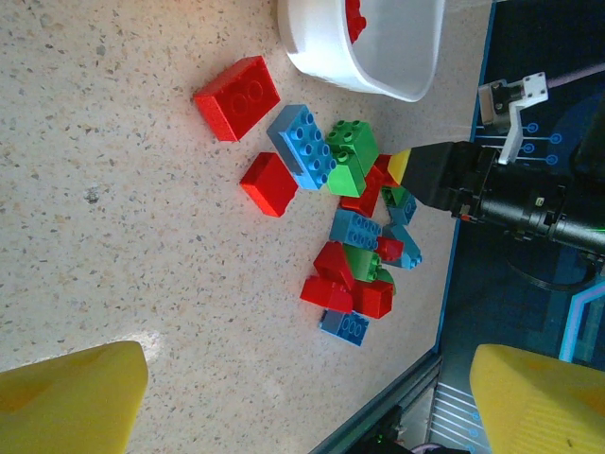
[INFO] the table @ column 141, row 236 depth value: 21.2 cm.
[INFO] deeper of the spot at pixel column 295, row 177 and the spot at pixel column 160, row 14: The spot at pixel column 295, row 177.
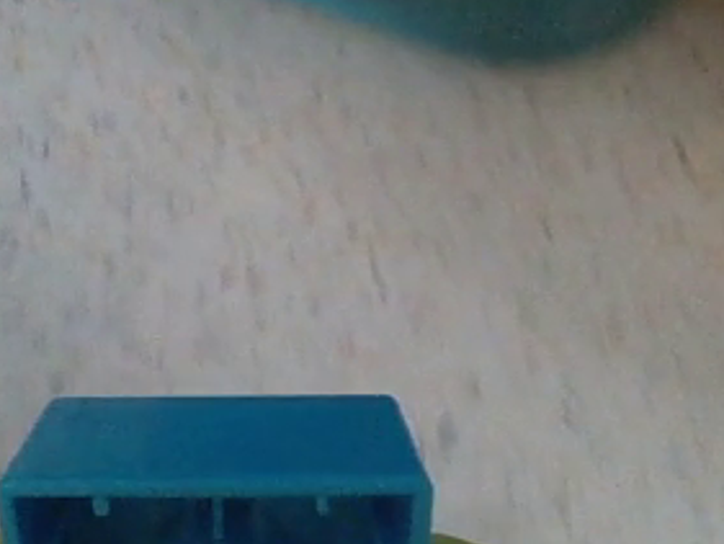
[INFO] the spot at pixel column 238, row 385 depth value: 24.1 cm.
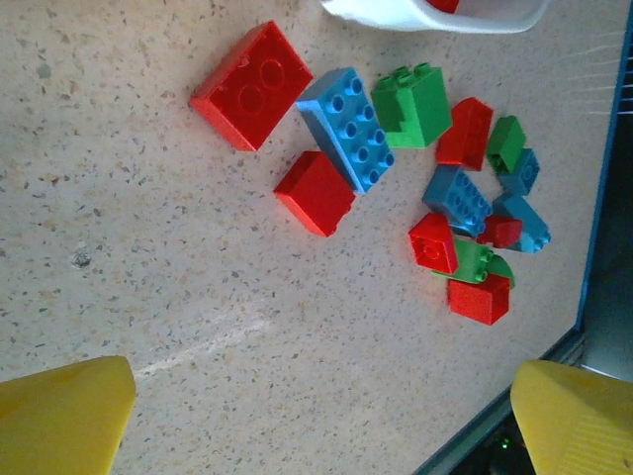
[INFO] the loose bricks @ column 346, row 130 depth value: 20.7 cm.
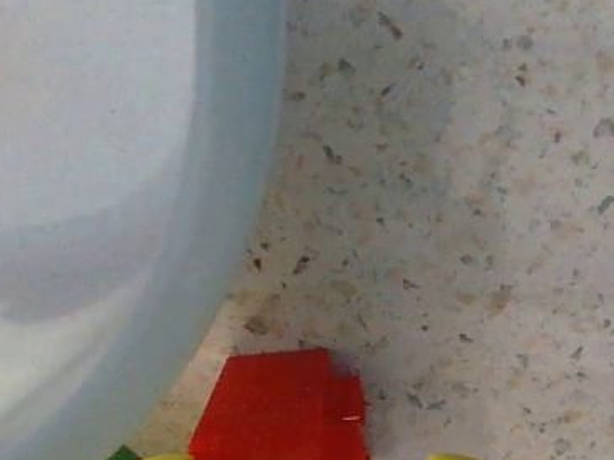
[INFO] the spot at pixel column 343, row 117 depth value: 11.0 cm.
